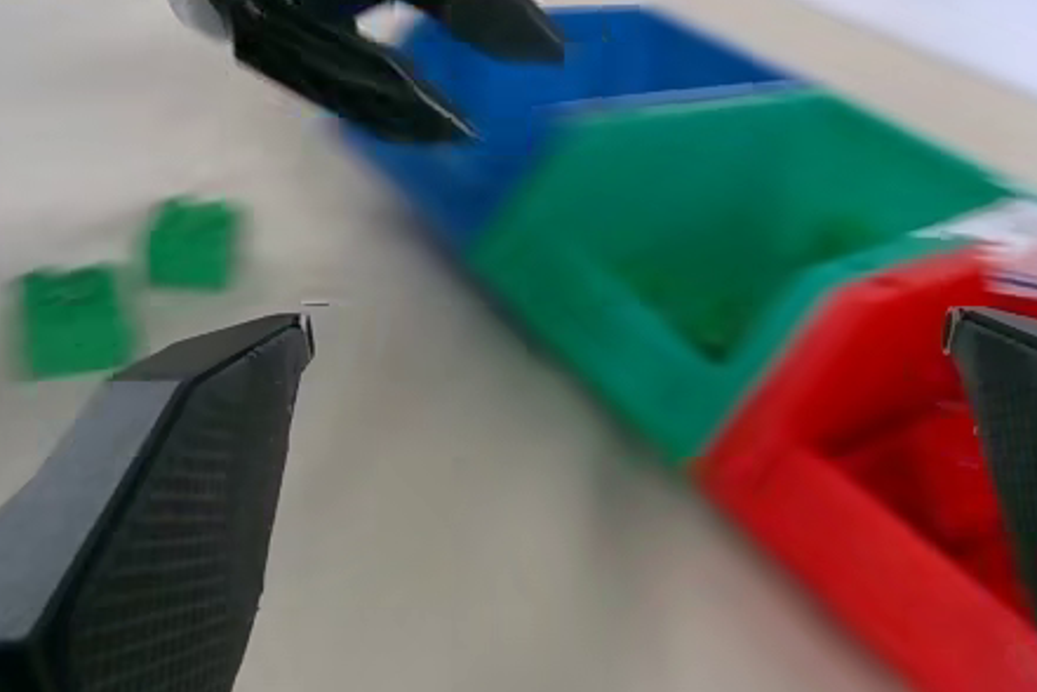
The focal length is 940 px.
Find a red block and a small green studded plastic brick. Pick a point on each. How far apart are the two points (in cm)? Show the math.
Red block: pixel (927, 556), depth ≈ 22.1 cm
Small green studded plastic brick: pixel (191, 234), depth ≈ 33.3 cm
Offset in the image plane ≈ 23.7 cm
Depth offset = 33.3 - 22.1 = 11.2 cm
Total distance = sqrt(offset in the image plane^2 + depth offset^2) = sqrt(23.7^2 + 11.2^2) = 26.2 cm
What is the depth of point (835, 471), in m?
0.24
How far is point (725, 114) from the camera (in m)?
0.34
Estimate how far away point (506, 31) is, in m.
0.34
